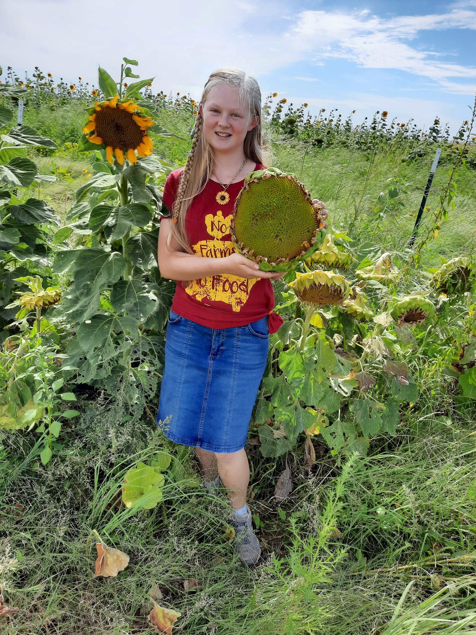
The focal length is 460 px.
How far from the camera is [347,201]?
4273mm

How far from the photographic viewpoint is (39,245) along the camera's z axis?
249 centimetres

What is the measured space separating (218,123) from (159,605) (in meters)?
1.64

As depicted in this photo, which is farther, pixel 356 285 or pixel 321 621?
pixel 356 285

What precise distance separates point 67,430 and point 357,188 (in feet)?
12.1

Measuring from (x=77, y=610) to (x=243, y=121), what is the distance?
1.73m

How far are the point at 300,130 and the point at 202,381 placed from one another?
6.38m

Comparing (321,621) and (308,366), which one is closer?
(321,621)

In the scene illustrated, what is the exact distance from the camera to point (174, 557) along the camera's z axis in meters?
1.66

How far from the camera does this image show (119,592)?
5.02 ft

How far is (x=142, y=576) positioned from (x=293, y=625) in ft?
1.83

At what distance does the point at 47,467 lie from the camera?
1.83 m

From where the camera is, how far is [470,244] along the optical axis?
11.7 feet

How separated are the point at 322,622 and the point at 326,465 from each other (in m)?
0.74

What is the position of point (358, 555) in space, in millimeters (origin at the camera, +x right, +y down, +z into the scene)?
(463, 914, 1749)

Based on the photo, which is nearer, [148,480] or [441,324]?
[148,480]

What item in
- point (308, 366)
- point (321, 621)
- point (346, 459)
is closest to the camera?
point (321, 621)

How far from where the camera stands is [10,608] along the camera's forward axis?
1.41 metres

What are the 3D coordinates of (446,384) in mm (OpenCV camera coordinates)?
(1064, 341, 2318)

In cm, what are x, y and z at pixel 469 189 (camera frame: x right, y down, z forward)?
(303, -167, 595)

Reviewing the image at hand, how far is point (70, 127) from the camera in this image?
23.4ft

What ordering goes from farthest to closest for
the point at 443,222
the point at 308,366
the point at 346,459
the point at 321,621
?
the point at 443,222 > the point at 346,459 > the point at 308,366 > the point at 321,621

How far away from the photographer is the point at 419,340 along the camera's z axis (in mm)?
2490
